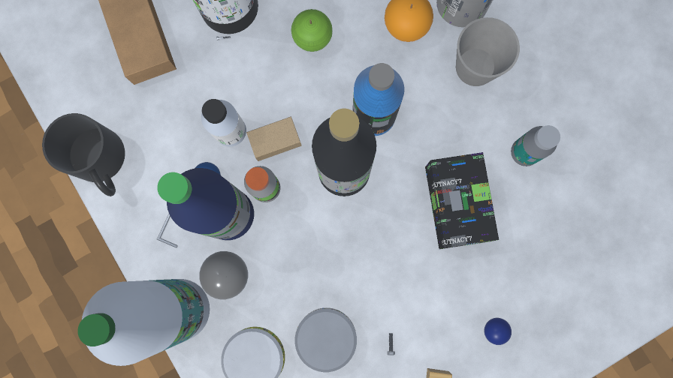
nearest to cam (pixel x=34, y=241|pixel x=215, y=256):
Pixel x=215, y=256.
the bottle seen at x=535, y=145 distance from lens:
836 mm.
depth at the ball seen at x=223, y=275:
843 mm.
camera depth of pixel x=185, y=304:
772 mm.
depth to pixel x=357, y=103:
813 mm.
